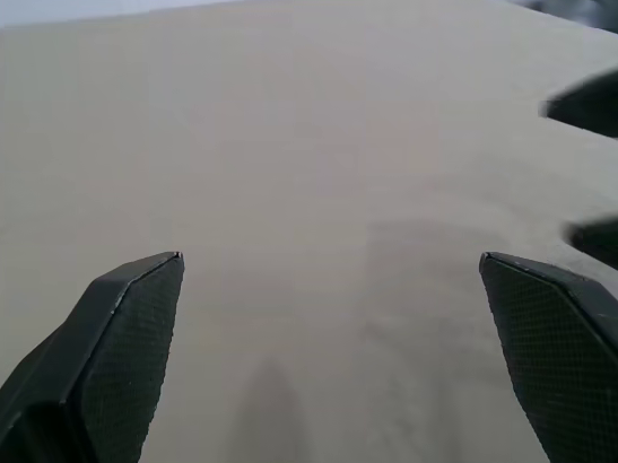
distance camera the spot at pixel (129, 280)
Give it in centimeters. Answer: approx. 7.4 cm
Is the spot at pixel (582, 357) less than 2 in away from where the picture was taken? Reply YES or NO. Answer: NO
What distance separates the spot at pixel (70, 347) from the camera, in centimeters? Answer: approx. 6.1 cm
